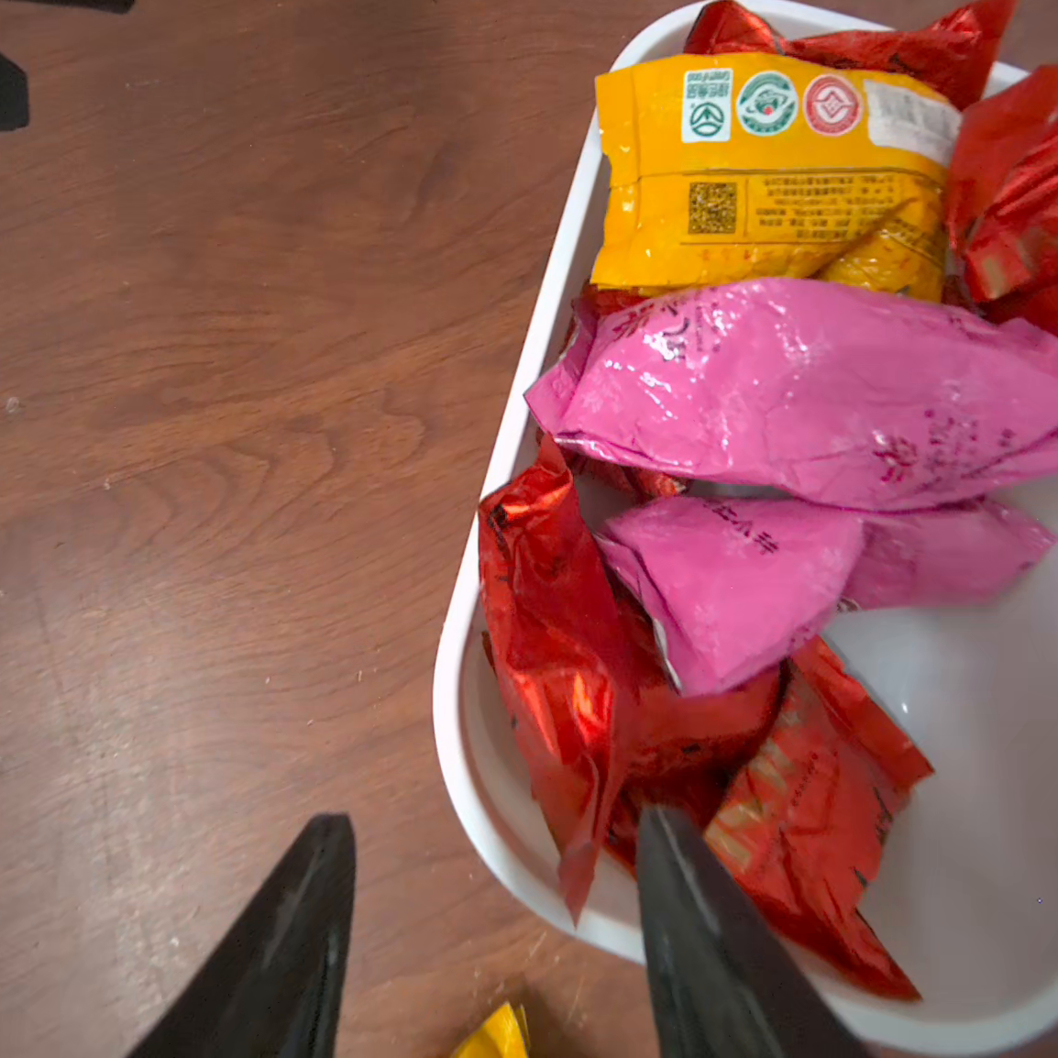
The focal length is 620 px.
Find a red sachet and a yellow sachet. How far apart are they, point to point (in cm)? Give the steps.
Red sachet: at (947, 55), depth ≈ 16.8 cm
Yellow sachet: at (776, 161), depth ≈ 16.0 cm
Offset across the image ≈ 5.9 cm
Depth offset = 16.8 - 16.0 = 0.8 cm
Straight-line distance = √(offset across the image² + depth offset²) = √(5.9² + 0.8²) = 6.0 cm
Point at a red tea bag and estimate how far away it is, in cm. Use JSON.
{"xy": [819, 796], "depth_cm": 15.5}
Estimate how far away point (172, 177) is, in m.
0.232
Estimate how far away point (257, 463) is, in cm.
21.3
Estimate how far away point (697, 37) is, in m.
0.179
